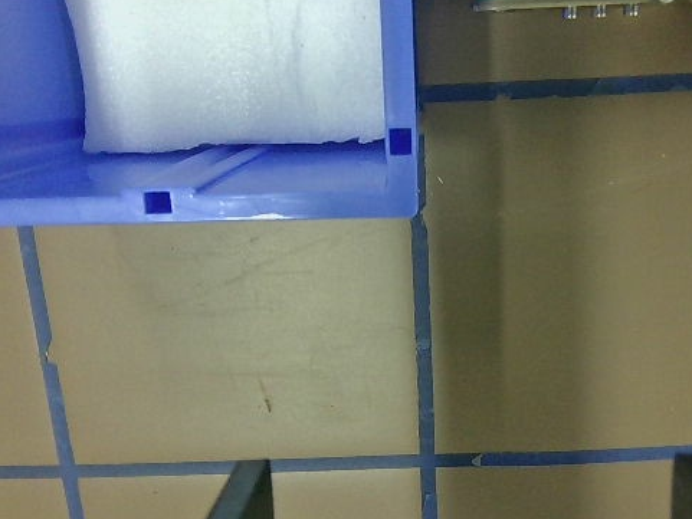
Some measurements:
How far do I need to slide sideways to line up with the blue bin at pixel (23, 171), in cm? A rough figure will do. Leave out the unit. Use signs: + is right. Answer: -20
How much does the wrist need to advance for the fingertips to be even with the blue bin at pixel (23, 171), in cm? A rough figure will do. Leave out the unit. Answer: 16
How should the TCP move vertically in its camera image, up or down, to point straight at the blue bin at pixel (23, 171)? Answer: up
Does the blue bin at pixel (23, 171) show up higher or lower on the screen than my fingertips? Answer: higher
